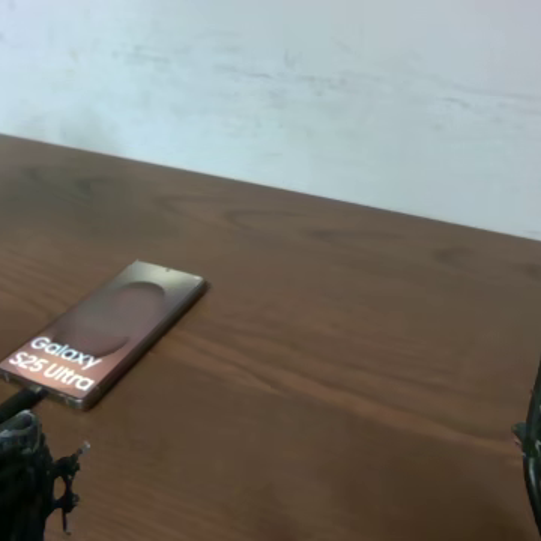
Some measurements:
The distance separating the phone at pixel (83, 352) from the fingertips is 28.4 centimetres.
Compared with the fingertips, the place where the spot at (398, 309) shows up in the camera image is higher.
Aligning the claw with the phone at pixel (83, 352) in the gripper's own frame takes 13.9 centimetres to the left and 12.5 centimetres down.
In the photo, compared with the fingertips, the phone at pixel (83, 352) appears higher.
